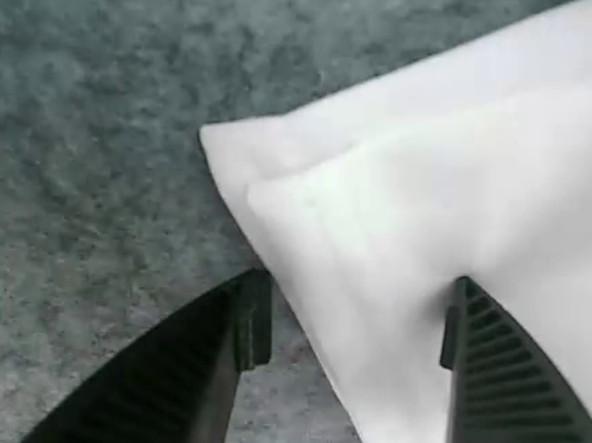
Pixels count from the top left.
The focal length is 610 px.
Prompt: Point 350,174 and point 304,145: distance in m? Roughly is fine. Number only.
Response: 0.01

Prompt: How far from the camera would you say point 350,174 is in m? Roughly is fine. Number only.
Response: 0.11

Prompt: Checking: how far is point 304,145 from my camera right now in m? Roughly is fine. Number only.
Response: 0.11

